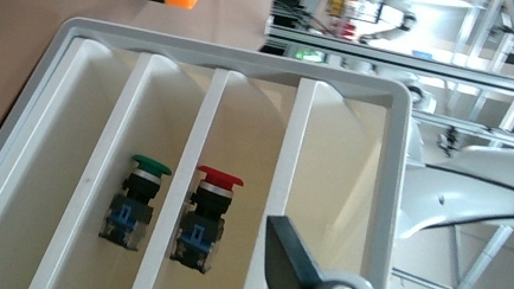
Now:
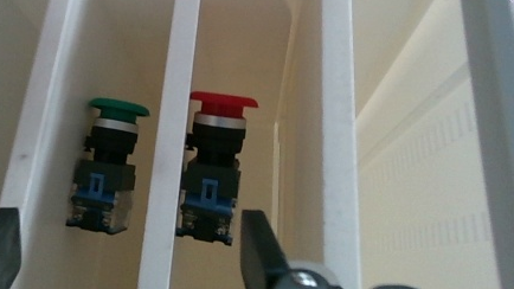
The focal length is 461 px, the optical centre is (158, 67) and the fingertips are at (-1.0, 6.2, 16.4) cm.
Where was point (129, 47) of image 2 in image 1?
[169, 123]
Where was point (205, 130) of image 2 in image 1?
[204, 193]
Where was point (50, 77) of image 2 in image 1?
[114, 134]
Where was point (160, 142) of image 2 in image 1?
[170, 194]
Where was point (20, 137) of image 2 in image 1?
[88, 168]
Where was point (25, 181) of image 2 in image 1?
[85, 198]
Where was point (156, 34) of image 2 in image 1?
[189, 121]
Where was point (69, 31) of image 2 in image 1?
[132, 107]
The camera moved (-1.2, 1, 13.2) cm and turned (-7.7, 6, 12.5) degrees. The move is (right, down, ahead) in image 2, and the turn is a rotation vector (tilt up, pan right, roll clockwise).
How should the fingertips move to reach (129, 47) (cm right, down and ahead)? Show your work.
In image 1: (169, 123)
Lens distortion: small, but there's too little parallax to triangulate reliably
Depth by eye ≈ 33.4 cm
Right of the camera = (x - centre x) * depth / focal length = (129 - 158) * 33.4 / 461 = -2.1 cm
Down from the camera = (y - centre y) * depth / focal length = (47 - 67) * 33.4 / 461 = -1.4 cm
From the fingertips = (right, down, depth) - fingertips = (-2.1, -1.4, 33.4) - (-1.0, 6.2, 16.4) = (-1.1, -7.6, 17.0) cm
If I closed now, would that point be between the fingertips? no
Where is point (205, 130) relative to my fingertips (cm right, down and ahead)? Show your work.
In image 1: (204, 193)
Lens distortion: small
With the camera's turn undone = (204, 193) rotated by (7.7, -6, -12.5) degrees = (174, 121)
Shift in x = 174 - 205 = -31 px
Pixels from centre = 174 - 158 = 16 px
Depth = (focal length * move right - pixels from centre * move ahead) / shift = (461 * (-1.2) - 16 * 13.2) / (-31) = (-553.2 - 211.2) / (-31) = -764.4 / (-31) = 24.7 cm
Right of the camera = (x - centre x) * depth / focal length = (205 - 158) * 24.7 / 461 = 2.5 cm
Down from the camera = (y - centre y) * depth / focal length = (130 - 67) * 24.7 / 461 = 3.4 cm
From the fingertips = (right, down, depth) - fingertips = (2.5, 3.4, 24.7) - (-1.0, 6.2, 16.4) = (3.5, -2.8, 8.3) cm
If I closed now, would that point be between the fingertips? no
